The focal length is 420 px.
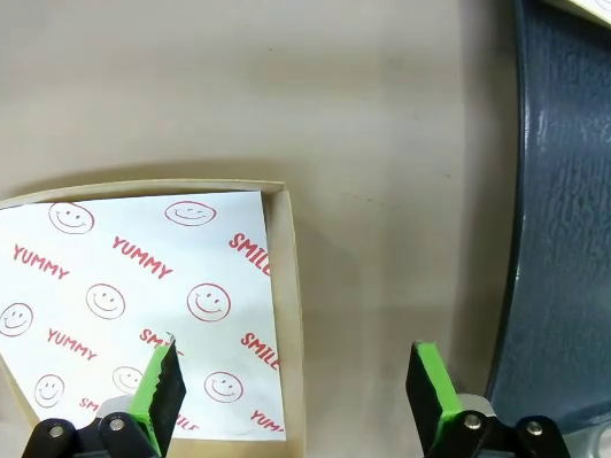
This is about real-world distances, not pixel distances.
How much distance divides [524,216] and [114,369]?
19.1 centimetres

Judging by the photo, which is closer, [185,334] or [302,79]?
[302,79]

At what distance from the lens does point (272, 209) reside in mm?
153

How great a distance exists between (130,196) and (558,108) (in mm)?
168

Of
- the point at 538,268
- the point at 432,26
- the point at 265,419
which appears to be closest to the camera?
the point at 432,26

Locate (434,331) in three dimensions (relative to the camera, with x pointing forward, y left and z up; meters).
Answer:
(0.170, -0.056, -0.044)

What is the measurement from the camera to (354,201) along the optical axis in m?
0.153

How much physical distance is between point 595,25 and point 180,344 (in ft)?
0.732

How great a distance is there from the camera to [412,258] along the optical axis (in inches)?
6.30

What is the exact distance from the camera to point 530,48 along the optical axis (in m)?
0.131

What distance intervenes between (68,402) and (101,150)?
0.124 metres

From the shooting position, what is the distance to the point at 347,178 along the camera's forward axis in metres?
0.151

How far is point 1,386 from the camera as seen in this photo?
0.597 feet

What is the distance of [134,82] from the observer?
5.50 inches

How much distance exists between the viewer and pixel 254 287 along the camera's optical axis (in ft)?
0.535

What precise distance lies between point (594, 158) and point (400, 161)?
0.086m

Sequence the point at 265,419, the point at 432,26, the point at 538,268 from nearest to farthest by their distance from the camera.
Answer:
the point at 432,26 < the point at 538,268 < the point at 265,419

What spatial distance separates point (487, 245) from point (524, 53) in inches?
3.03

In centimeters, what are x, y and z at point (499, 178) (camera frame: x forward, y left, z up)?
(15.1, -7.6, 2.0)

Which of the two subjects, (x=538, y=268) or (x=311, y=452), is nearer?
(x=538, y=268)

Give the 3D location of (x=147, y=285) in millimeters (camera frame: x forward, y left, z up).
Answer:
(160, 64, -23)

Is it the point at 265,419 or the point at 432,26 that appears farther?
the point at 265,419

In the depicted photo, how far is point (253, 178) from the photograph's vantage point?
5.93 inches
